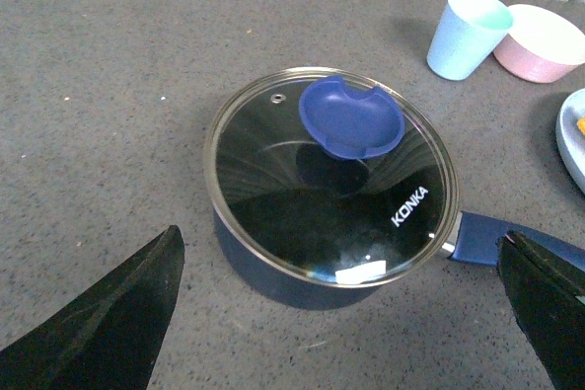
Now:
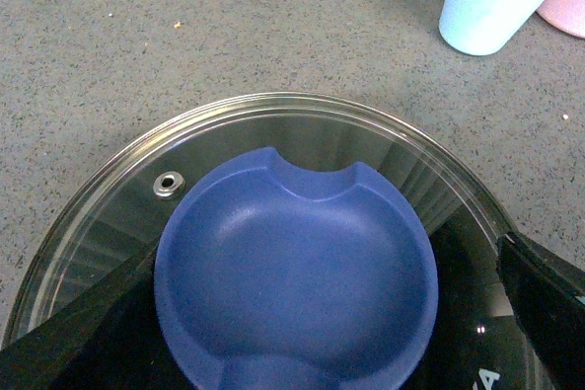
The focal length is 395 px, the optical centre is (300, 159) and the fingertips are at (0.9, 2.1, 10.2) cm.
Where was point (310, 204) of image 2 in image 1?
[355, 100]
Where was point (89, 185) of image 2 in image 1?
[232, 98]
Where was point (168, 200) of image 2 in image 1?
[278, 104]
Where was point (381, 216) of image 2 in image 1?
[385, 107]
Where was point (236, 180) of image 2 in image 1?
[327, 84]
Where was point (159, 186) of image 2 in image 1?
[273, 98]
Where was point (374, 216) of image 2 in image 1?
[382, 107]
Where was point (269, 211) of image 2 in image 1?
[338, 101]
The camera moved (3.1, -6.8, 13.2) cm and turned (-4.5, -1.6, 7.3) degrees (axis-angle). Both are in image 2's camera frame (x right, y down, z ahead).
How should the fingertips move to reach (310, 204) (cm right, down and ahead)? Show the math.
In image 1: (355, 100)
Lens distortion: small
Corrected for the turn = (355, 100) rotated by (4.5, 1.6, -7.3) degrees = (357, 60)
Shift in y = 60 - 204 = -144 px
Pixels from centre = 60 - 159 = -99 px
Depth = (focal length * move down - pixels from centre * move ahead) / shift = (395 * (-6.8) - (-99) * 13.2) / (-144) = (-2686 - (-1306.8)) / (-144) = -1379.2 / (-144) = 9.6 cm
Right of the camera = (x - centre x) * depth / focal length = (310 - 300) * 9.6 / 395 = 0.2 cm
Down from the camera = (y - centre y) * depth / focal length = (204 - 159) * 9.6 / 395 = 1.1 cm
Offset = (right, down, depth) - fingertips = (0.2, 1.1, 9.6) - (0.9, 2.1, 10.2) = (-0.7, -1.0, -0.6) cm
Is that point where the fingertips would close? maybe
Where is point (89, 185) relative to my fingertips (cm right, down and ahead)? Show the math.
In image 1: (232, 98)
Lens distortion: small
Corrected for the turn = (232, 98) rotated by (4.5, 1.6, -7.3) degrees = (233, 75)
Shift in x = 233 - 89 = 144 px
Pixels from centre = 233 - 300 = -67 px
Depth = (focal length * move right - pixels from centre * move ahead) / shift = (395 * 3.1 - (-67) * 13.2) / 144 = (1224.5 - (-884.4)) / 144 = 2108.9 / 144 = 14.6 cm
Right of the camera = (x - centre x) * depth / focal length = (89 - 300) * 14.6 / 395 = -7.8 cm
Down from the camera = (y - centre y) * depth / focal length = (185 - 159) * 14.6 / 395 = 1.0 cm
Offset = (right, down, depth) - fingertips = (-7.8, 1.0, 14.6) - (0.9, 2.1, 10.2) = (-8.7, -1.1, 4.4) cm
Is that point where the fingertips would close? no
